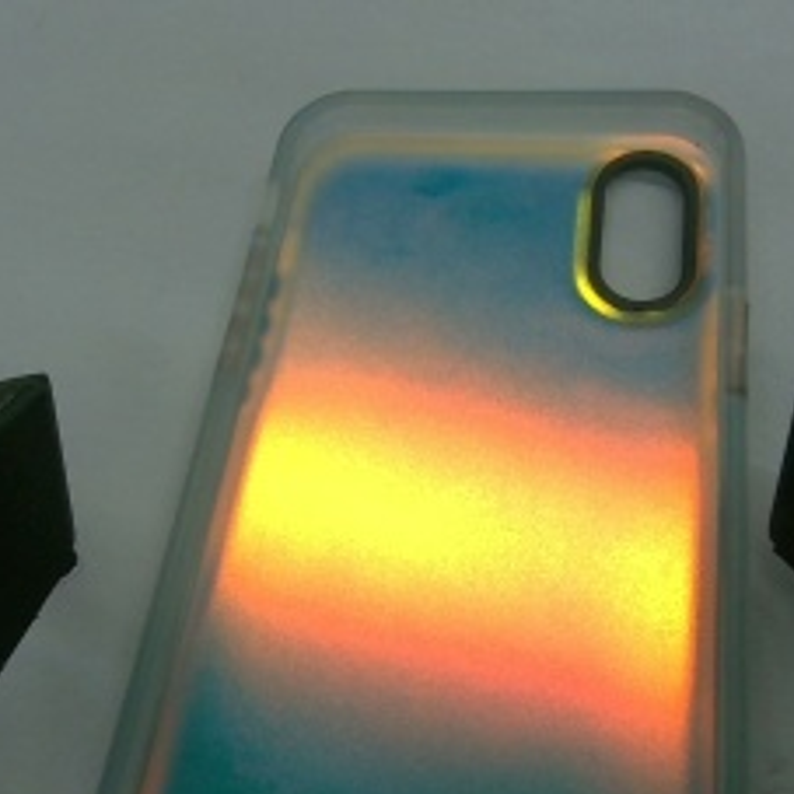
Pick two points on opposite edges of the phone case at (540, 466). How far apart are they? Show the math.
True size ≈ 7.9 cm
Opposite edges: (194, 466), (739, 466)
Apparent size = 739 − 194 = 545 px
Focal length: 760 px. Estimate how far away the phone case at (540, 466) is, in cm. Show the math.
Distance = focal length × true size ÷ apparent size = 760 × 7.9 ÷ 545 = 11.0 cm
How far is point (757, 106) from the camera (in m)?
0.13
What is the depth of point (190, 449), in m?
0.12
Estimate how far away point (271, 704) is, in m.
0.10
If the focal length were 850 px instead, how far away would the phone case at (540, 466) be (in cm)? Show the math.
Distance = focal length × true size ÷ apparent size = 850 × 7.9 ÷ 545 = 12.3 cm
